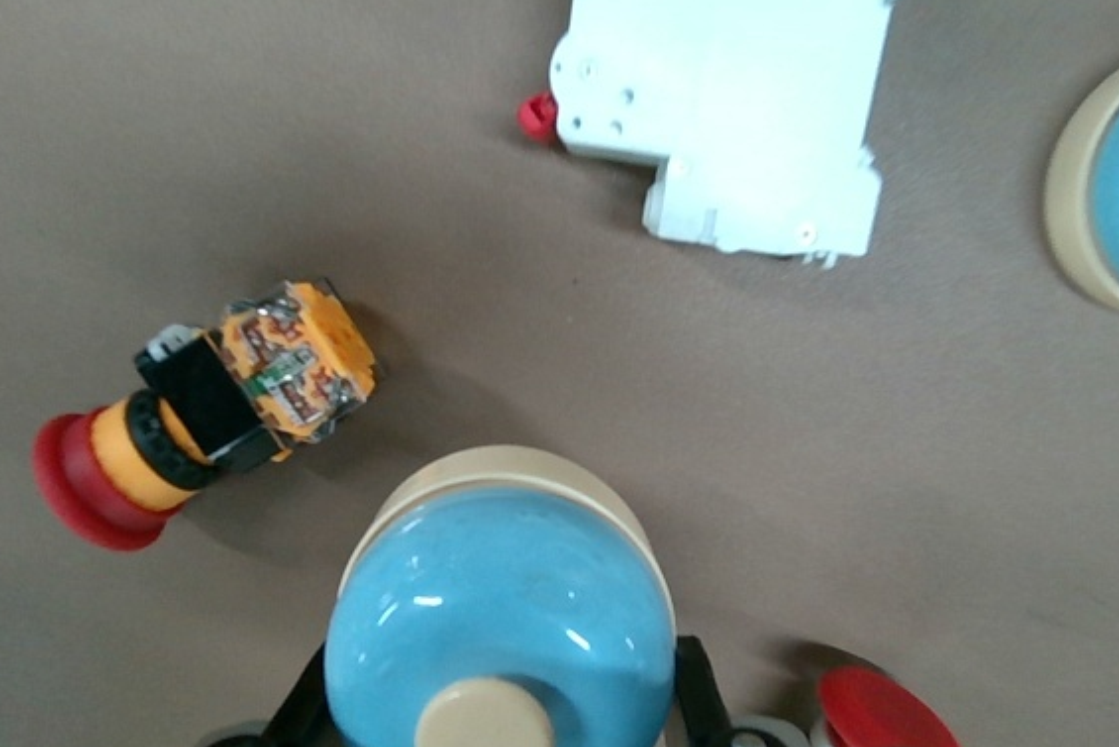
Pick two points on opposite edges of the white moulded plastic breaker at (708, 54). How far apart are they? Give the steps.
Actual span ≈ 6.1 cm
Edge pixels: (568, 23), (873, 92)
Span in the image = sqrt((873 - 568)^2 + (92 - 23)^2) = 313 px
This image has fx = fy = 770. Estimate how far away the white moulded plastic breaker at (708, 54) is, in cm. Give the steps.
Depth = focal length * actual span / span in the image = 770 * 6.1 / 313 = 15.0 cm
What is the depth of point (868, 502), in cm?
20.3
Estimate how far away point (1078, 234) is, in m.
0.175
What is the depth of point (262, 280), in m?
0.197
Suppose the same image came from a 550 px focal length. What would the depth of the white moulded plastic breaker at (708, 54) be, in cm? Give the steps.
Depth = focal length * actual span / span in the image = 550 * 6.1 / 313 = 10.7 cm
